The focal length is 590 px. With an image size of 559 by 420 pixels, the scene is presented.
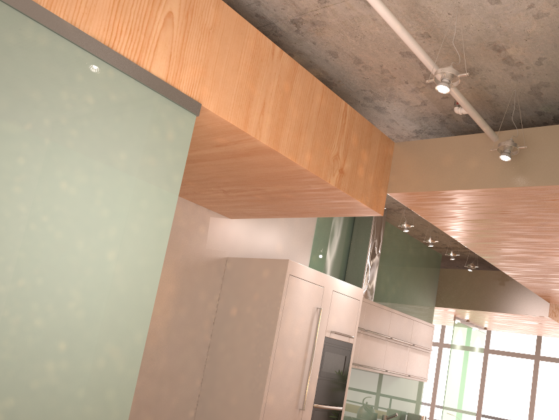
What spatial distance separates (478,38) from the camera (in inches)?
131

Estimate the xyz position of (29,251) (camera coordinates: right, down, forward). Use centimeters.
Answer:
(-97, 16, 227)

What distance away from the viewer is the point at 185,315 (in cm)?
486

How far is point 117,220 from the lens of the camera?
2.57 meters

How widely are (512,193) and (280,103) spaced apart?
1.65m

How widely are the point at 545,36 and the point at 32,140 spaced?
8.63ft

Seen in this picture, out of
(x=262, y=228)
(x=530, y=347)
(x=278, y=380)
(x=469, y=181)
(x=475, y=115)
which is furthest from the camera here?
(x=530, y=347)

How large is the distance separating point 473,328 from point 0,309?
858 centimetres

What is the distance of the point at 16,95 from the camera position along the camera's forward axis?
226 centimetres

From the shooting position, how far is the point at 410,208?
4.56 m

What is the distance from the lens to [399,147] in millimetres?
4379

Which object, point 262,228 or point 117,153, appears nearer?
point 117,153

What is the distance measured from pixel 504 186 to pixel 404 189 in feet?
2.36

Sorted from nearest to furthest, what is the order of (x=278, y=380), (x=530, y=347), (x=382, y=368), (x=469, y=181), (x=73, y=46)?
(x=73, y=46) → (x=469, y=181) → (x=278, y=380) → (x=382, y=368) → (x=530, y=347)

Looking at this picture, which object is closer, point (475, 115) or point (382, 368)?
point (475, 115)

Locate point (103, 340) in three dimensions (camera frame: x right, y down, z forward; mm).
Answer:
(-760, 559, 2494)

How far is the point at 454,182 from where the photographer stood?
13.1ft

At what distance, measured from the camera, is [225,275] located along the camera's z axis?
520cm

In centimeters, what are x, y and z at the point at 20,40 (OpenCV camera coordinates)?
(-98, -64, 228)

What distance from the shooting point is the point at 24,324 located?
7.35 feet

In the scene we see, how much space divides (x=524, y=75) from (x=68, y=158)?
8.84 ft

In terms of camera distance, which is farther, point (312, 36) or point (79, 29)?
point (312, 36)

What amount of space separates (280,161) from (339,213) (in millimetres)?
1031
